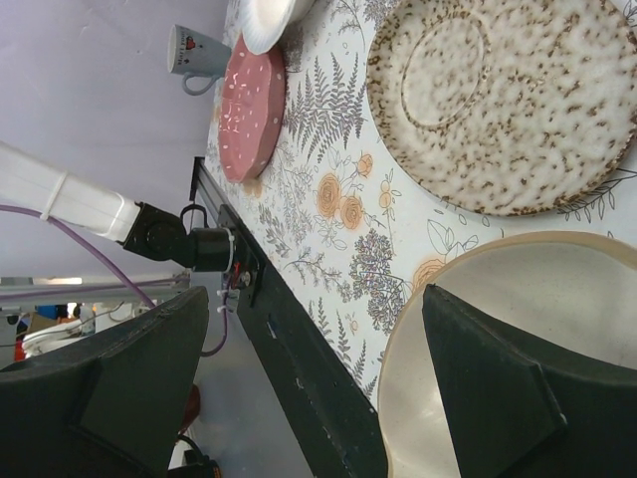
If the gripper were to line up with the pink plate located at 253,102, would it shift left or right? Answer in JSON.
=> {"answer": "left"}
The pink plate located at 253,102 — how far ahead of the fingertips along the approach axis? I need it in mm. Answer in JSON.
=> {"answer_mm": 381}
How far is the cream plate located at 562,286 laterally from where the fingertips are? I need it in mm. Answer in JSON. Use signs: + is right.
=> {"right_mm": 95}
